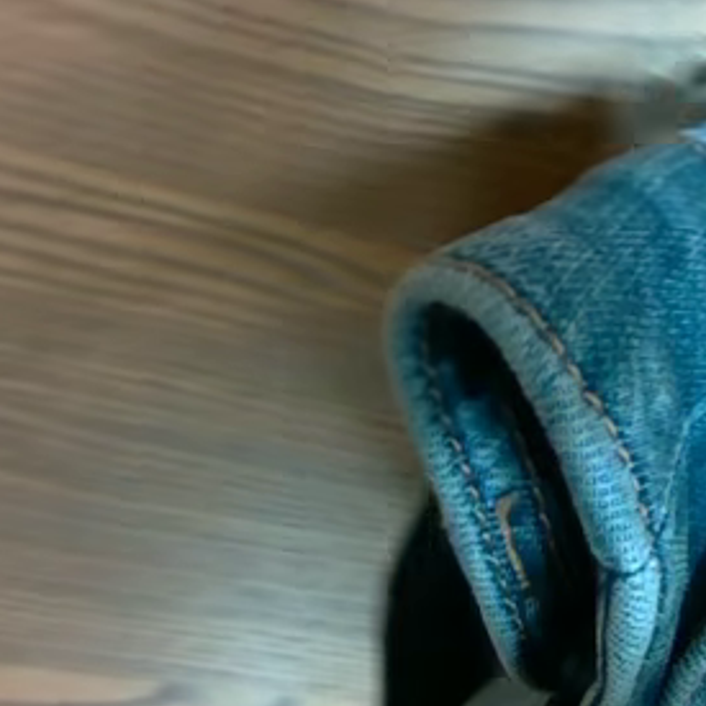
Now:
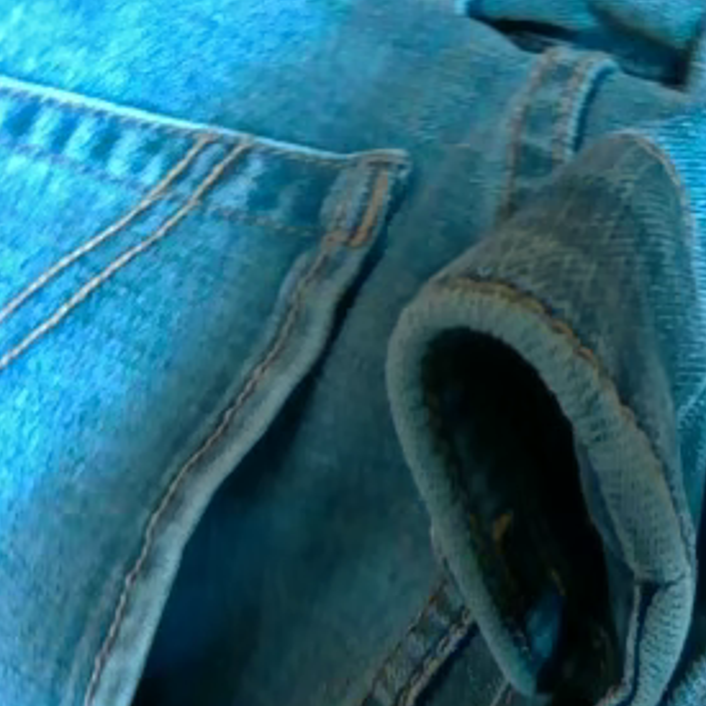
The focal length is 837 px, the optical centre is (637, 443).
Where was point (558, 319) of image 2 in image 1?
moved
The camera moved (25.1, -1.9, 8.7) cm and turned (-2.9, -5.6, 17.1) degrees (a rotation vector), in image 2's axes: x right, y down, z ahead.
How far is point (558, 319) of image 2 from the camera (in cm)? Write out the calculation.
In image 1: it moved, so can't triangulate
Estimated depth ≈ 7.9 cm
